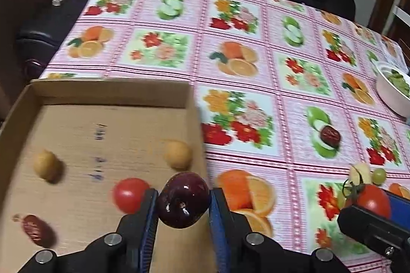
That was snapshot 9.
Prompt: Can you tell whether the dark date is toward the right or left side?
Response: left

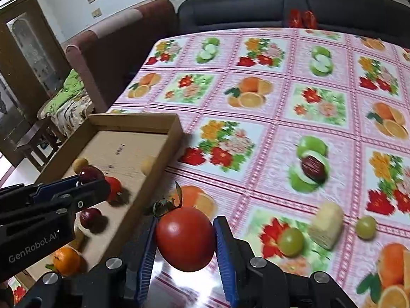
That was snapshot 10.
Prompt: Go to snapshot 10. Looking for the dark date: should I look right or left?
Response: right

